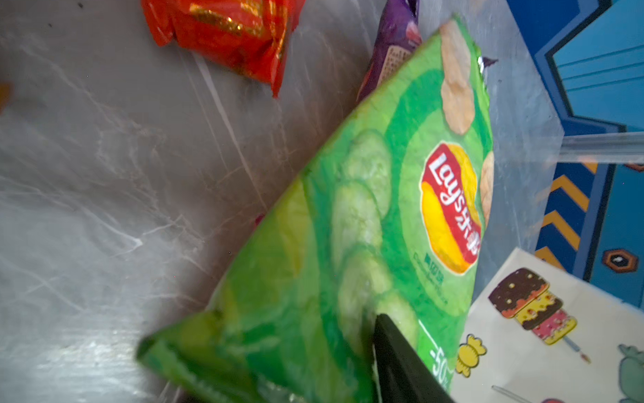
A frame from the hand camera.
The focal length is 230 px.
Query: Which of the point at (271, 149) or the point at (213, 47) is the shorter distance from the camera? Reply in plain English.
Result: Of the point at (271, 149) and the point at (213, 47), the one in front from the camera's view is the point at (213, 47).
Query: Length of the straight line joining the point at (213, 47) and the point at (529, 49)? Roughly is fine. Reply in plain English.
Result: The Euclidean distance from the point at (213, 47) to the point at (529, 49) measures 490 mm.
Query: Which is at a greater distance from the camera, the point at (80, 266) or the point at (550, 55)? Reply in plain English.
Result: Looking at the point at (80, 266) and the point at (550, 55), the one further back is the point at (550, 55).
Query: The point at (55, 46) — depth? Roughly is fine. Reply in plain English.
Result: The estimated depth of the point at (55, 46) from the camera is 94 mm.
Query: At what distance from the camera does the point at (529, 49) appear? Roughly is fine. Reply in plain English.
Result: The distance between the lens and the point at (529, 49) is 371 mm.
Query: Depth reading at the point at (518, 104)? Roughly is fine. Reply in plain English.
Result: The depth of the point at (518, 104) is 360 mm.
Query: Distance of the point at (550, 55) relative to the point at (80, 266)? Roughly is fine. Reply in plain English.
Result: The real-world distance between the point at (80, 266) and the point at (550, 55) is approximately 601 mm.
